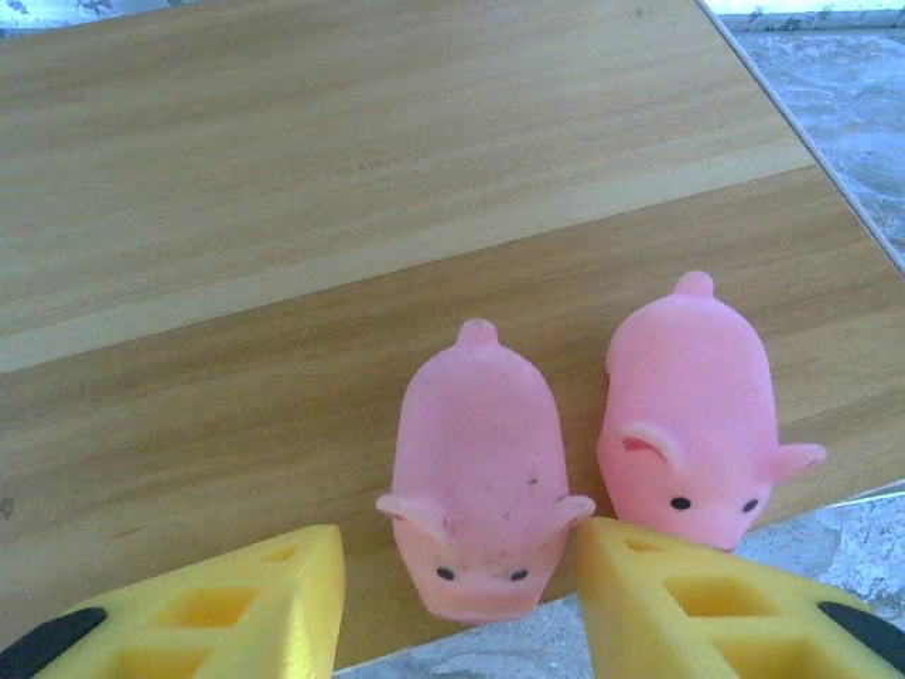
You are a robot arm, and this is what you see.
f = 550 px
[request] To put the wooden board at x=265, y=201 where the pink toy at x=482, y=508 is, should it go right or left in the photo?
[reply] Right
[request] The wooden board at x=265, y=201 is the goal; which way does the pink toy move relative to the camera: farther or closer?
[reply] Farther
